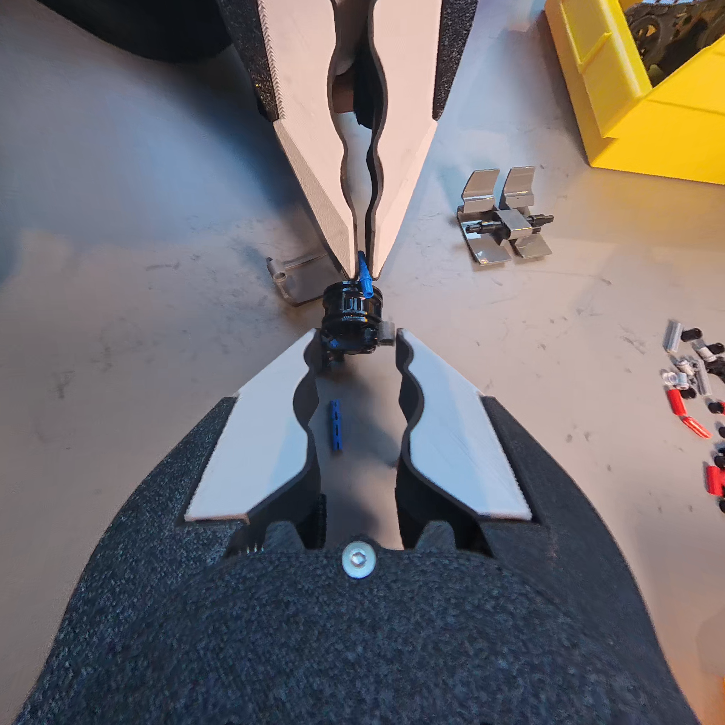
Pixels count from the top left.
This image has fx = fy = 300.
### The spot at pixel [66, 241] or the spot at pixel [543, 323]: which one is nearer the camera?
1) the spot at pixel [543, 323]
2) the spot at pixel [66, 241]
2)

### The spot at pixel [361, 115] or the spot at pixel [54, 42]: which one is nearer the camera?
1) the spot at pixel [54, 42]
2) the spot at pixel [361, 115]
2)

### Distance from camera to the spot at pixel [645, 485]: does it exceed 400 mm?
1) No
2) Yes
1)

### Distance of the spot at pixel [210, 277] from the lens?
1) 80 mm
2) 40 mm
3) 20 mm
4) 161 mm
4)

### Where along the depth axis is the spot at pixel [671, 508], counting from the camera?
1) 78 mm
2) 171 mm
2)

